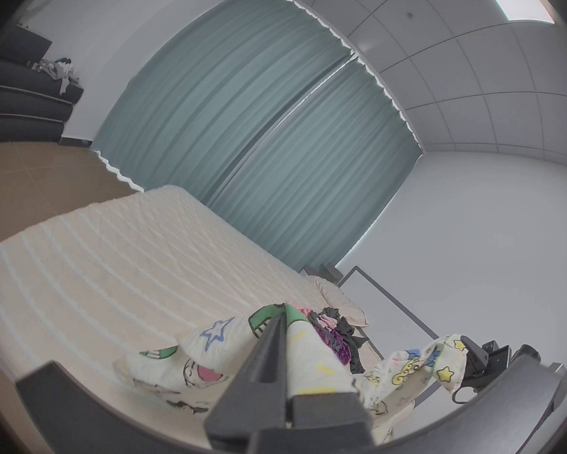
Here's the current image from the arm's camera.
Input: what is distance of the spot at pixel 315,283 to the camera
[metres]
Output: 1.716 m.
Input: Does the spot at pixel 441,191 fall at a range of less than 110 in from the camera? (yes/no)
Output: Yes.
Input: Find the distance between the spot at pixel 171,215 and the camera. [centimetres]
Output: 82.8 cm.
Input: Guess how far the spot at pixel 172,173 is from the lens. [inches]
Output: 59.5 in.
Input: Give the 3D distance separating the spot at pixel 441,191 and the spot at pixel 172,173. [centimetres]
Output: 300.1 cm.
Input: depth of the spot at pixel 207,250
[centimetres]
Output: 82.2 cm.
